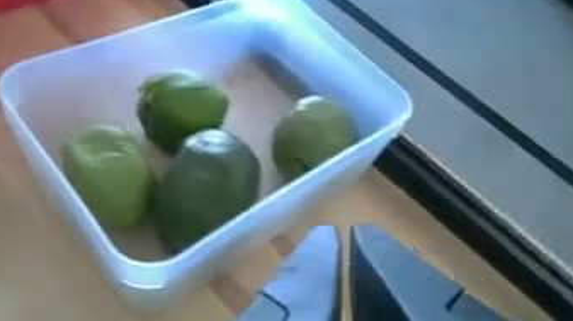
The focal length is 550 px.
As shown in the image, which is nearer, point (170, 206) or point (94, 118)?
point (170, 206)

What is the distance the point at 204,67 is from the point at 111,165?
10.6 cm

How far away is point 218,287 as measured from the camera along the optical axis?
11.27 inches

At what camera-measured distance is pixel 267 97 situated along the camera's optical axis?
37.4cm

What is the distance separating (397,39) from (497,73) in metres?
0.395

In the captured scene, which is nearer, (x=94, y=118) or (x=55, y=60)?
(x=55, y=60)

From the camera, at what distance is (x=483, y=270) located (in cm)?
33.3

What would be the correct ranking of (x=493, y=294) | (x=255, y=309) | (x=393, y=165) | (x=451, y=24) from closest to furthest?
(x=255, y=309), (x=493, y=294), (x=393, y=165), (x=451, y=24)

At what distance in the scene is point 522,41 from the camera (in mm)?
2192

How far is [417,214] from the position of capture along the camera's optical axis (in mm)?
348

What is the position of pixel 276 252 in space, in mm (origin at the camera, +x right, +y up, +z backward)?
(-5, -51, -307)

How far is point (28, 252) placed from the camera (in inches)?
10.78

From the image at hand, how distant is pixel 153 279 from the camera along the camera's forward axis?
0.219 metres

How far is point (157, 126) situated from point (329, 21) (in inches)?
67.98

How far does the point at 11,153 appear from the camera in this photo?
30.5cm

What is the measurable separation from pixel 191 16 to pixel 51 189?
0.121 metres

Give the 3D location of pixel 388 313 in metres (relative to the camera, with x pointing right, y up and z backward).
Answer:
(0.014, -0.021, -0.077)

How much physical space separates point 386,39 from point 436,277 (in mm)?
1969

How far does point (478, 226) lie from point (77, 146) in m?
0.232

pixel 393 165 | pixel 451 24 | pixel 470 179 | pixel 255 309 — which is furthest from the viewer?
pixel 451 24

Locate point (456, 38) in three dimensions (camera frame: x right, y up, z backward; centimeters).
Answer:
(64.9, 46.7, -208.7)

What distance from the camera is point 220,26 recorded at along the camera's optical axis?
33.6 centimetres

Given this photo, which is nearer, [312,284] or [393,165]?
[312,284]
